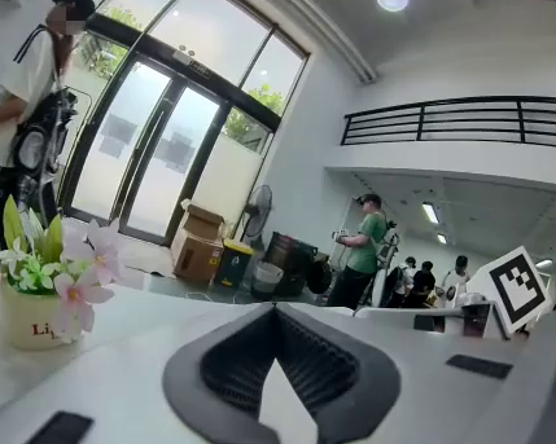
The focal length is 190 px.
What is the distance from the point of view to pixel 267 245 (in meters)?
3.148

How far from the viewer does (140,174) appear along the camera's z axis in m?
2.232

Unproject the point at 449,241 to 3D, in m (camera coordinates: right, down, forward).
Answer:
(5.486, 0.700, 5.167)

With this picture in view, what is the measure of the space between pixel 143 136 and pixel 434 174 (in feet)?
13.044

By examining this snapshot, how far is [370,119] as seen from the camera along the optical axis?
3.276 m

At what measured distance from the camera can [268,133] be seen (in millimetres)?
3194

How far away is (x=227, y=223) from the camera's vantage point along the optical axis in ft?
10.190

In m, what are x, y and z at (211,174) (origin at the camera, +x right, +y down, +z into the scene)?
(-0.992, -0.716, 2.788)

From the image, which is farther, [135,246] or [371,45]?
[371,45]

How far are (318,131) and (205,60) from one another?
2264 millimetres

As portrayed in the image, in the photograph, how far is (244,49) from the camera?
2.533 metres

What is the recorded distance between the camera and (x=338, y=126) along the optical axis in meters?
3.632

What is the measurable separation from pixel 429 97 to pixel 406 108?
44.7cm

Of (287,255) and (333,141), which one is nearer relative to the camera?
(287,255)

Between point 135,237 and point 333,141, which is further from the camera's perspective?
point 333,141

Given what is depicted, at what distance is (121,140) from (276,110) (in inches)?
98.96

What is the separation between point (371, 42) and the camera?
310.3cm

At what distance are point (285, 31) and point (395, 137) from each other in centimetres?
287.7

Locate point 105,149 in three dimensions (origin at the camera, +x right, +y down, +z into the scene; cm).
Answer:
(-220.2, -89.9, 190.2)

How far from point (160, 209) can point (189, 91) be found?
1.757 meters

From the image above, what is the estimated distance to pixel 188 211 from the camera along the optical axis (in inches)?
90.20
